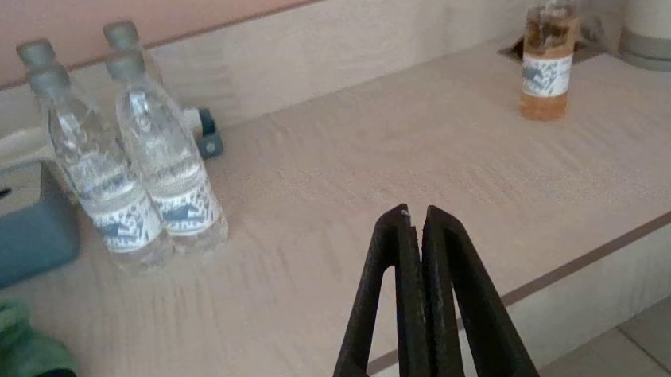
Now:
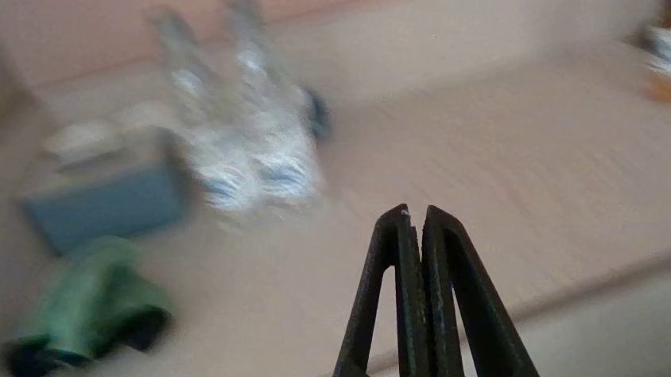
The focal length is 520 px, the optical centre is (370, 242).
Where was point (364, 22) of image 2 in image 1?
[252, 40]
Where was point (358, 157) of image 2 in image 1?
[257, 181]
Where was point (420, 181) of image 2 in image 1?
[320, 205]
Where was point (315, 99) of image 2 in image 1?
[203, 118]
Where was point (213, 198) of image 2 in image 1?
[109, 241]
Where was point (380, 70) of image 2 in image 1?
[272, 86]
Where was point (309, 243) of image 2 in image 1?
[215, 280]
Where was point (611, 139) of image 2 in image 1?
[492, 158]
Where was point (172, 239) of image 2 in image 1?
[65, 283]
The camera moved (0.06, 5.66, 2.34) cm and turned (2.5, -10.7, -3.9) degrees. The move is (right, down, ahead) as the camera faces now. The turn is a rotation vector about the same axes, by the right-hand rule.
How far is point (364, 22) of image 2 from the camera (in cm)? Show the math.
Match in image 1: (252, 40)
Lens distortion: small
With the camera's turn undone = (252, 40) rotated by (-2.5, 10.7, 3.9) degrees = (365, 66)
Parallax in y = 66 − 22 = 44 px
Pixels from centre = 66 − 242 = -176 px
Depth = (focal length × move down − pixels from centre × move ahead) / parallax = (520 × 5.66 − (-176) × 2.34) / 44 = (2943.2 − (-411.84)) / 44 = 3355.04 / 44 = 76.3 cm
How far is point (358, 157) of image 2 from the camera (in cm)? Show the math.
Match in image 1: (257, 181)
Lens distortion: small
With the camera's turn undone = (257, 181) rotated by (-2.5, 10.7, 3.9) degrees = (360, 201)
Parallax in y = 201 − 157 = 44 px
Pixels from centre = 201 − 242 = -41 px
Depth = (focal length × move down − pixels from centre × move ahead) / parallax = (520 × 5.66 − (-41) × 2.34) / 44 = (2943.2 − (-95.94)) / 44 = 3039.14 / 44 = 69.1 cm
